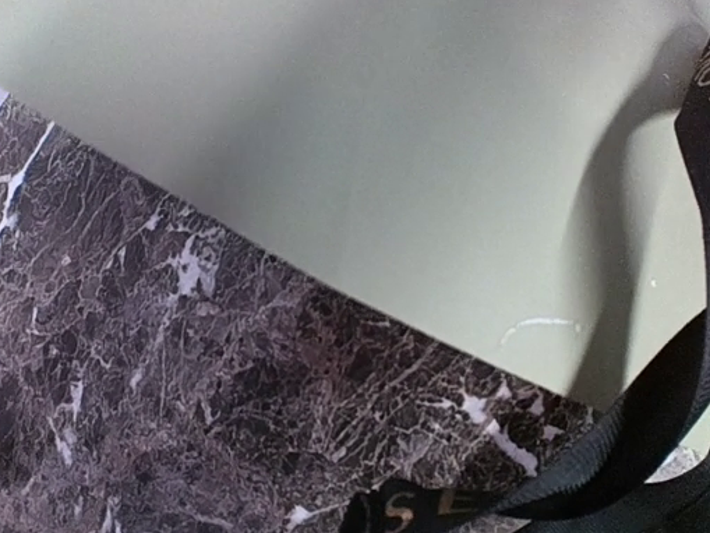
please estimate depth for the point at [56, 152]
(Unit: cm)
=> About 24.4cm.
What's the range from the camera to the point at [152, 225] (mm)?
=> The depth is 212mm.
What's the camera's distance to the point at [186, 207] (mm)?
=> Roughly 211mm.
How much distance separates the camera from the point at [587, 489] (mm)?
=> Close to 69mm.
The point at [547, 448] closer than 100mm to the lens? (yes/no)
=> No
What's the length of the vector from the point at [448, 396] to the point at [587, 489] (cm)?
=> Just about 9.7cm.
